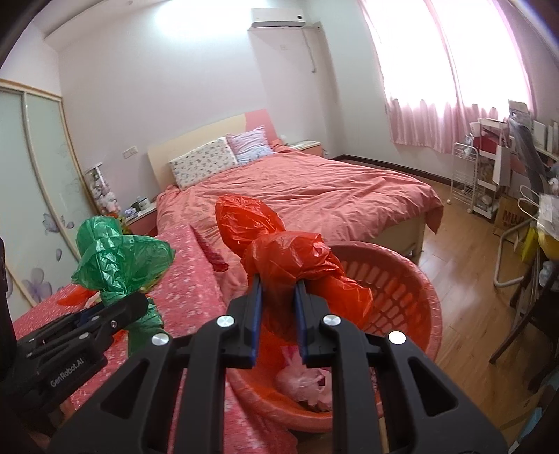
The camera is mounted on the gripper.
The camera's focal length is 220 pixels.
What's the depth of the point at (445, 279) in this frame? 36.6 inches, roughly.
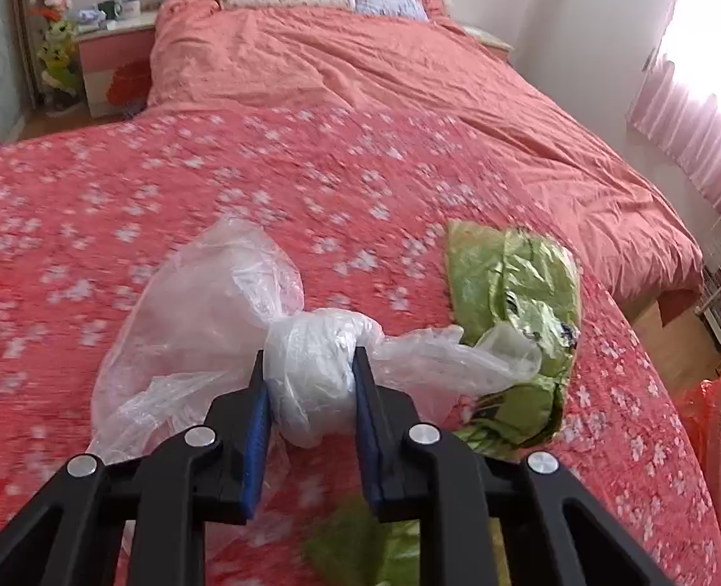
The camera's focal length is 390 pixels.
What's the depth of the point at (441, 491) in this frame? 2.6 inches, roughly.
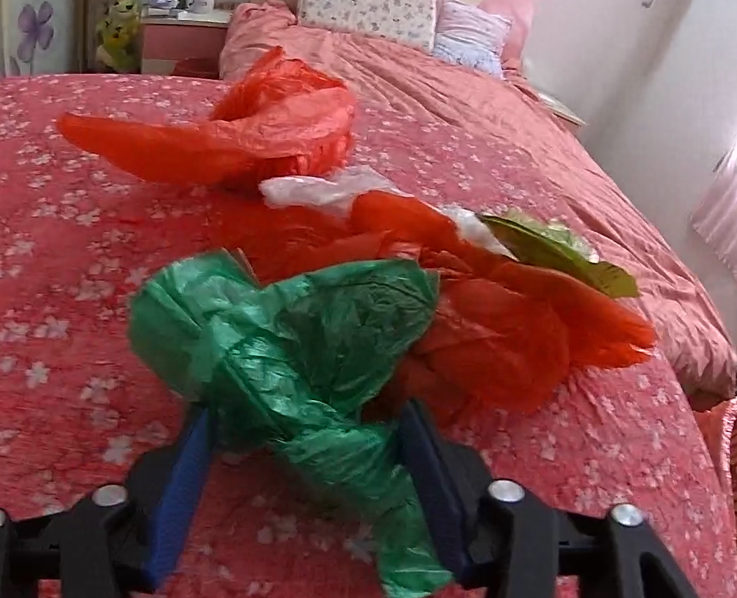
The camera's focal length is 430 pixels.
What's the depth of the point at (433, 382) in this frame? 5.2 inches, roughly.
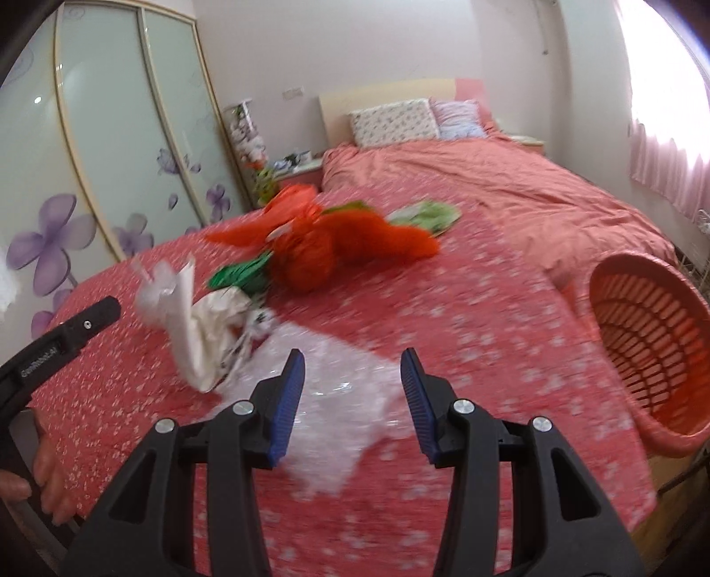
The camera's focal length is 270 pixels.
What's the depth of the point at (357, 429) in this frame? 5.8 inches, roughly.
